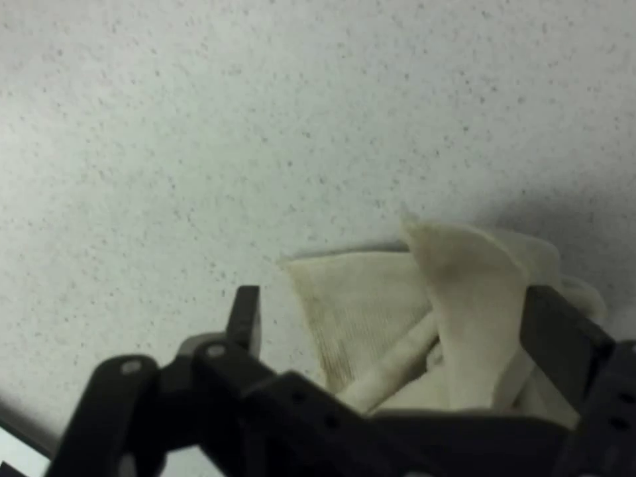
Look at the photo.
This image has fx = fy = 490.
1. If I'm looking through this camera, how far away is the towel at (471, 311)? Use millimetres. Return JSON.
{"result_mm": 212}
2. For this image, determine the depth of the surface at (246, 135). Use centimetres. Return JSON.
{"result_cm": 24.8}
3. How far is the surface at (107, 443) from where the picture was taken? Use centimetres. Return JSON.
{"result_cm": 8.4}
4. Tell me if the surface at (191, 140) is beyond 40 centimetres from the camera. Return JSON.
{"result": false}
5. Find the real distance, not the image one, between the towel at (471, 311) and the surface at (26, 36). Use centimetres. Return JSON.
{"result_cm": 25.4}
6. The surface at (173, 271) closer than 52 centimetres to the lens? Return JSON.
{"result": true}
